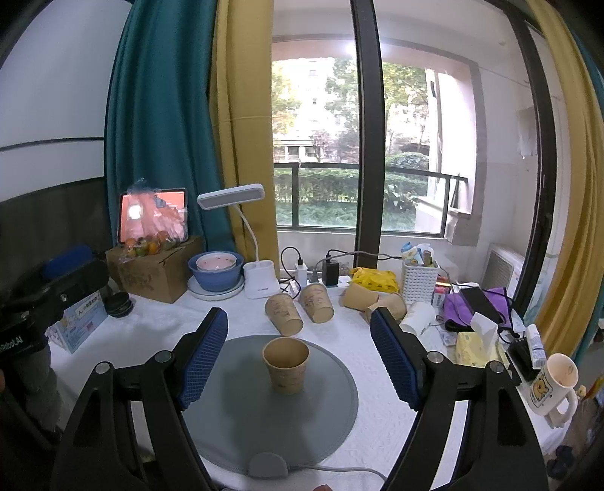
point <372, 155> compared to point <399, 409>, nearer:
point <399, 409>
camera depth of point <320, 410> (mm):
300
the white cup camera distance (mm):
430
mat (x, y):
<234, 416>
the desk lamp depth from viewpoint (mm):
658
